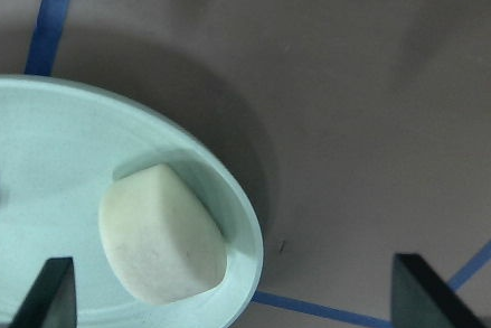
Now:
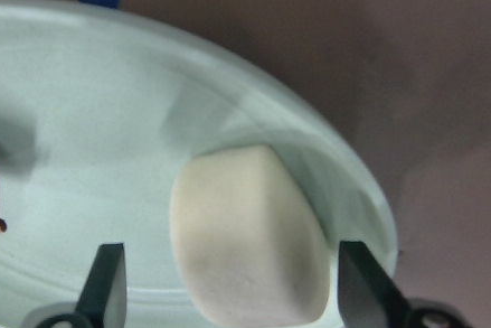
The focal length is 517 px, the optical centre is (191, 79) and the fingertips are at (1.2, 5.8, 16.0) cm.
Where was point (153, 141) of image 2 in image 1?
[85, 173]
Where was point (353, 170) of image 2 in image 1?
[221, 172]
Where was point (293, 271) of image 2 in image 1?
[185, 243]
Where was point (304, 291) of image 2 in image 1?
[196, 258]
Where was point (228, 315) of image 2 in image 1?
[146, 287]
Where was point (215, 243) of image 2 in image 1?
[130, 231]
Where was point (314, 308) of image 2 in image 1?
[208, 272]
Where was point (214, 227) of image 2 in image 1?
[128, 221]
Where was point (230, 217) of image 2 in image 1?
[139, 211]
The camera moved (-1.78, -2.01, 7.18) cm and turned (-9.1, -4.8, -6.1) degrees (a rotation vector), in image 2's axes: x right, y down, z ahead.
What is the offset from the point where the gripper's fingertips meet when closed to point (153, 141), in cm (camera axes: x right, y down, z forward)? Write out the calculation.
Same point in image 1: (85, 173)
Lens distortion: small
Without the rotation = (85, 173) rotated by (9.1, 4.8, 6.1) degrees = (126, 80)
Disparity in y = 80 − 141 = -61 px
Pixels from centre = 80 − 79 = 1 px
Depth = (focal length × move down − pixels from centre × move ahead) / disparity = (517 × (-2.01) − 1 × 7.18) / (-61) = (-1039.17 − 7.18) / (-61) = -1046.35 / (-61) = 17.2 cm
Right of the camera = (x − centre x) × depth / focal length = (153 − 191) × 17.2 / 517 = -1.3 cm
Down from the camera = (y − centre y) × depth / focal length = (141 − 79) × 17.2 / 517 = 2.1 cm
From the fingertips = (right, down, depth) − fingertips = (-1.3, 2.1, 17.2) − (1.2, 5.8, 16.0) = (-2.5, -3.7, 1.2) cm
Between the fingers? no
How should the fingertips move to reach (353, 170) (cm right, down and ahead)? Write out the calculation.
Same point in image 1: (221, 172)
Lens distortion: small
Without the rotation = (221, 172) rotated by (9.1, 4.8, 6.1) degrees = (258, 94)
Disparity in x = 258 − 353 = -95 px
Pixels from centre = 258 − 191 = 67 px
Depth = (focal length × move right − pixels from centre × move ahead) / disparity = (517 × (-1.78) − 67 × 7.18) / (-95) = (-920.26 − 481.06) / (-95) = -1401.32 / (-95) = 14.8 cm
Right of the camera = (x − centre x) × depth / focal length = (353 − 191) × 14.8 / 517 = 4.6 cm
Down from the camera = (y − centre y) × depth / focal length = (170 − 79) × 14.8 / 517 = 2.6 cm
From the fingertips = (right, down, depth) − fingertips = (4.6, 2.6, 14.8) − (1.2, 5.8, 16.0) = (3.4, -3.2, -1.2) cm
Between the fingers? no
